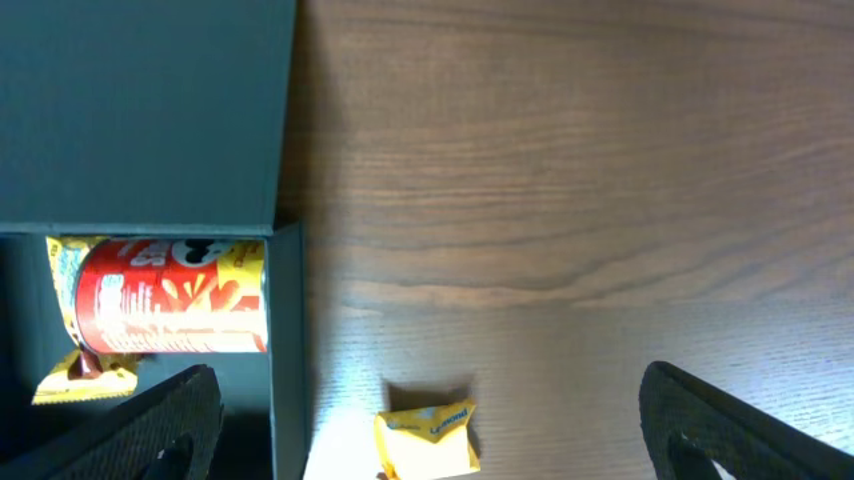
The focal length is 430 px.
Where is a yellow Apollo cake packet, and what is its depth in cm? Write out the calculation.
Pixel: (424, 448)
Edge pixels: (378, 450), (468, 437)
Apparent span = √((468 - 378)² + (450 - 437)²) = 91 px
True span ≈ 6.4 cm
Distance from the camera = focal length × true span / apparent span = 430 × 6.4 / 91 = 30.2 cm
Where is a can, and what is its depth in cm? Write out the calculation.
Pixel: (167, 292)
Edge pixels: (75, 296), (263, 296)
Apparent span = 263 - 75 = 188 px
True span ≈ 9.7 cm
Distance from the camera = focal length × true span / apparent span = 430 × 9.7 / 188 = 22.2 cm
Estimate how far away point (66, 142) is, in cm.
22.1
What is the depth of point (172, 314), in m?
0.228
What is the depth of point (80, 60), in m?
0.235
